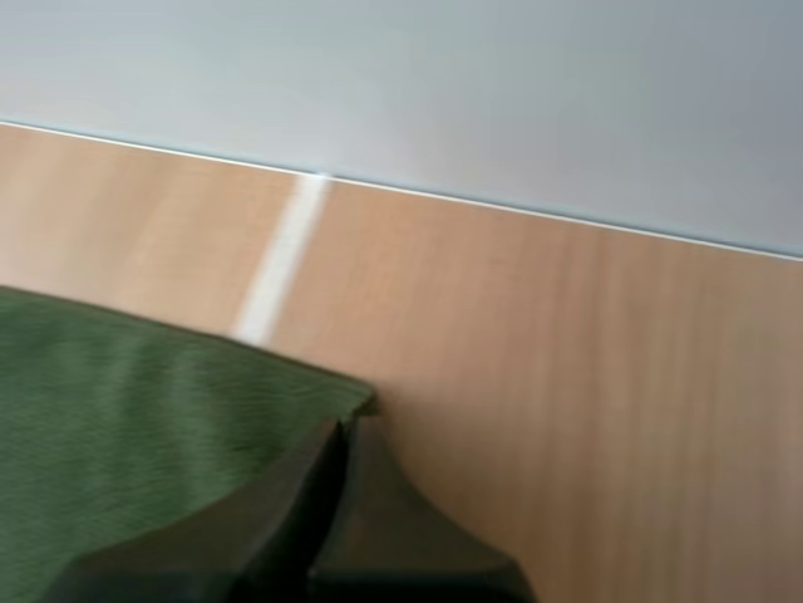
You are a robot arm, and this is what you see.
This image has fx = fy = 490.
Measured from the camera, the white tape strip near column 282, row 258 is 7 in away.
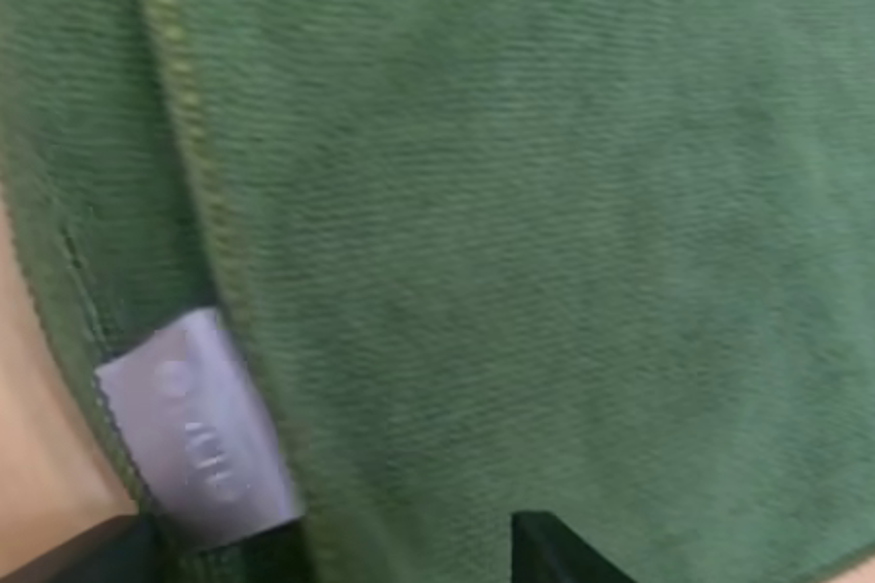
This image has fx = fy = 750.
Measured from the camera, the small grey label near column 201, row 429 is 5 in away.
